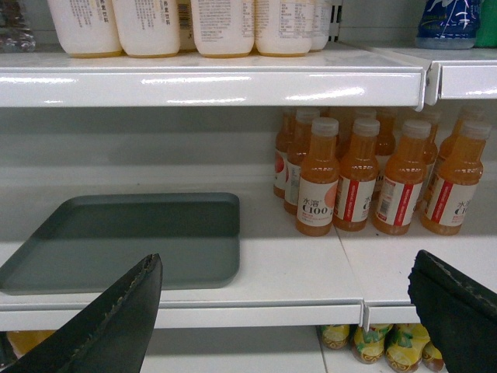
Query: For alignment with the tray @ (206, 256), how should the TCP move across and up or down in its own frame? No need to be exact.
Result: left: 90 mm / down: 261 mm
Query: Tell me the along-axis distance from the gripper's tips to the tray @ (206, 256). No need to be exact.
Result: 294 mm
